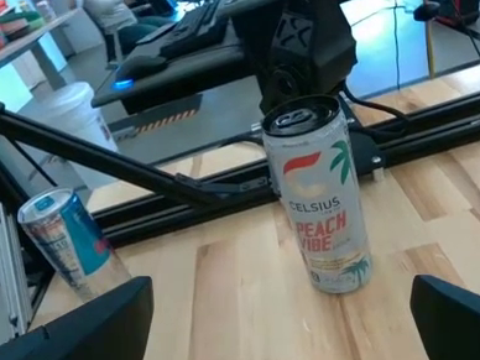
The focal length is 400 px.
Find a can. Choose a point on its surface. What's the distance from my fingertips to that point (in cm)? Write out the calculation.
Where the fingertips would meet: at (287, 289), depth ≈ 10.9 cm
Can: at (306, 130), depth ≈ 25.2 cm
Ahead = object depth − fingertip depth = 25.2 − 10.9 = 14.3 cm
Right of the fingertips ≈ 2.6 cm
Down from the fingertips ≈ -7.5 cm
Total distance = √(ahead² + right² + down²) = √(14.3² + 2.6² + (-7.5)²) = 16.4 cm
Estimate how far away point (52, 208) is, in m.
0.34
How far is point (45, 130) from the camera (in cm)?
41.6
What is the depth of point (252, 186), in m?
0.47
